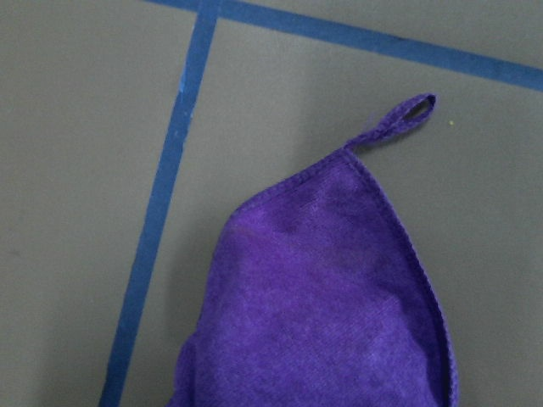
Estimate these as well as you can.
The spot at 81,314 is how far from the spot at 12,258? (in millimetres) No need to be exact. Reply in plain English.

Just about 44 millimetres.

How far off is the spot at 143,134 from the spot at 484,68? (in millimetres) No need to be exact. Reply in plain English.

Around 163 millimetres.

What's the depth of the spot at 81,314 in this frame? (in millimetres) No need to be exact. Reply in plain English.

It's 189 millimetres away.

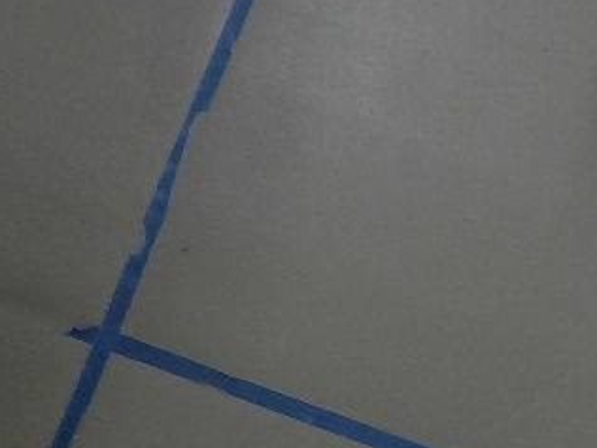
The spot at 93,59 is how far from the spot at 42,297? (in millimetres) No need to be exact. Reply in plain English.

Just about 129 millimetres.

How far off is the spot at 373,360 from the spot at 308,441? (in millimetres) No need to be exact. Reply in plain English.

Around 54 millimetres.

What's the depth of the spot at 42,297 in this frame? (in millimetres) No need to be exact. Reply in plain English.

It's 435 millimetres away.

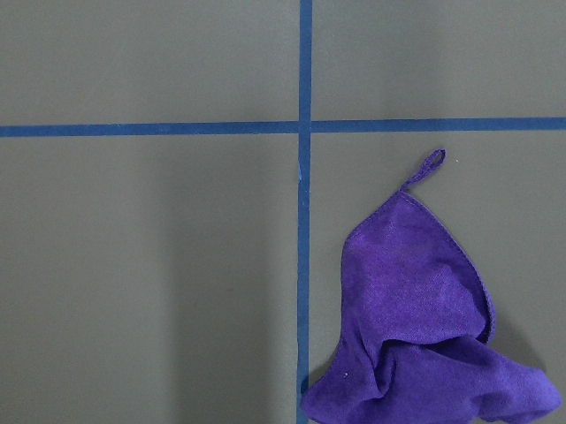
The spot at 268,38 is how far from the spot at 55,263? (in millimetres) No need to be exact. Reply in plain English.

Just about 273 millimetres.

How far off is the spot at 249,291 from the spot at 42,358? (in millimetres) No need to be exact. Reply in plain English.

Around 203 millimetres.

What's the depth of the spot at 430,17 in this frame? (in millimetres) No need to be exact. Reply in plain English.

It's 327 millimetres away.

